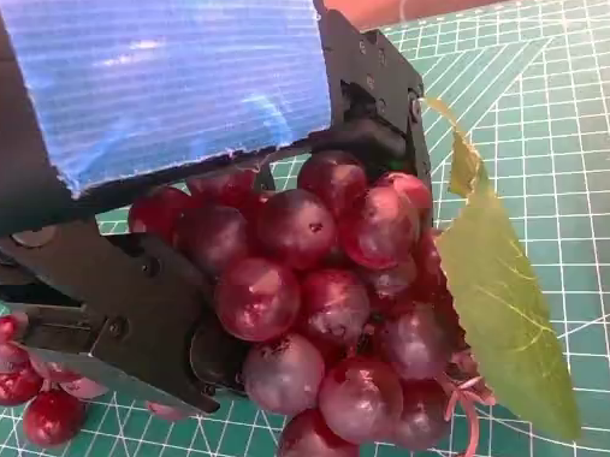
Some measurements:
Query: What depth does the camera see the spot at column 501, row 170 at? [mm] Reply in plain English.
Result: The estimated depth of the spot at column 501, row 170 from the camera is 162 millimeters.
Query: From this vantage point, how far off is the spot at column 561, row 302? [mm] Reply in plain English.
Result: The z-distance from the camera to the spot at column 561, row 302 is 123 millimeters.
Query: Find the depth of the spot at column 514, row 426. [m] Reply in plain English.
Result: The estimated depth of the spot at column 514, row 426 from the camera is 0.107 meters.
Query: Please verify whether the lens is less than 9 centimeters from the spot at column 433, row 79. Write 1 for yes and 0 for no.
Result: 0
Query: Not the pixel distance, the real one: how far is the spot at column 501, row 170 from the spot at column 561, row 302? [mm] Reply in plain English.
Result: Straight-line distance, the spot at column 501, row 170 to the spot at column 561, row 302: 56 millimeters.
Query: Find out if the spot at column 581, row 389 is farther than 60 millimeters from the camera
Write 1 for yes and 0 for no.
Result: 1
